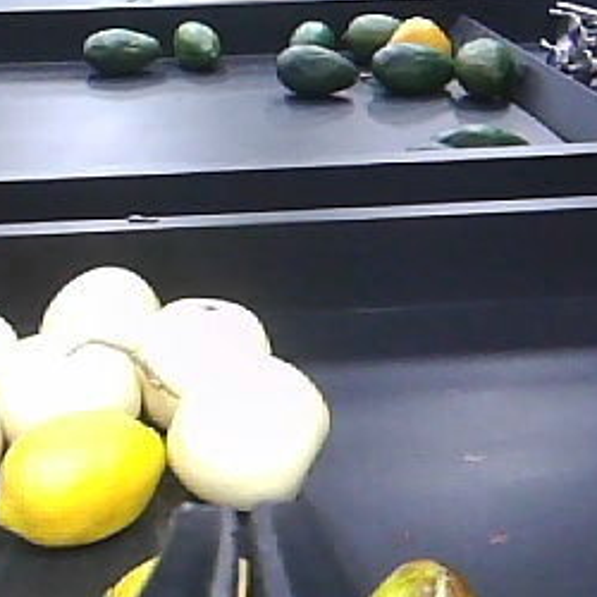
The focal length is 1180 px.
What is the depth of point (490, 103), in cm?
135.0
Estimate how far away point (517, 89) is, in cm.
134.0
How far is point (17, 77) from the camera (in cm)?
150.9
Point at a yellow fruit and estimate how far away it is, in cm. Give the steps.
Pixel: (77, 478)
Edges: (78, 414), (78, 543)
Size in the image = 543 - 414 = 129 px
True size ≈ 6.4 cm
Depth = focal length * true size / size in the image = 1180 * 6.4 / 129 = 58.5 cm
